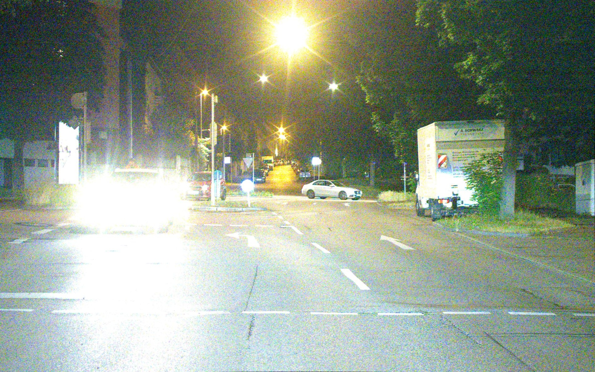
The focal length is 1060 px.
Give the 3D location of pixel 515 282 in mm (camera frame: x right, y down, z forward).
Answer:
(3169, 1443, 15324)

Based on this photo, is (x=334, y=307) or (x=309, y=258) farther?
(x=309, y=258)

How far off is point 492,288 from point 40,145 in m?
52.0

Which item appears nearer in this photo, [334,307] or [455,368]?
[455,368]

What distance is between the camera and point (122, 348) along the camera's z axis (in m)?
9.13

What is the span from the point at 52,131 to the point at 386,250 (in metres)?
36.5

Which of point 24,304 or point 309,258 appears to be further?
point 309,258

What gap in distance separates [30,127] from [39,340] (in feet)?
141

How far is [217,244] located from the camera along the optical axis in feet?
71.2

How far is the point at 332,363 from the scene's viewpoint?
8.57 metres

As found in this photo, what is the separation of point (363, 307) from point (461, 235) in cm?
1513

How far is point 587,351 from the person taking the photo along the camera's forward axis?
9265 mm

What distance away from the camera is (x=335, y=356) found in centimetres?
893

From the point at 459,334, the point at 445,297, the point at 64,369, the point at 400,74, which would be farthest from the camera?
the point at 400,74

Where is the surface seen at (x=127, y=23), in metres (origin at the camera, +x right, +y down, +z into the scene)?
(-11.61, -10.92, 73.39)

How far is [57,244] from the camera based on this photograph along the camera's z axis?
21242 mm

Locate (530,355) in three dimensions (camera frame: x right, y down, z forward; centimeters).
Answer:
(199, 146, 898)

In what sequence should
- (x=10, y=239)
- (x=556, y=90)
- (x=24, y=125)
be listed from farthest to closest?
(x=24, y=125) → (x=556, y=90) → (x=10, y=239)

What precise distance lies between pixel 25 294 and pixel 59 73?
122 ft

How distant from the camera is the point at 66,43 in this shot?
4978 centimetres

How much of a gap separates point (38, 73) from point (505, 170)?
84.8ft

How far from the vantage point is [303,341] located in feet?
31.7

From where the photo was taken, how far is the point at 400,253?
2039 cm
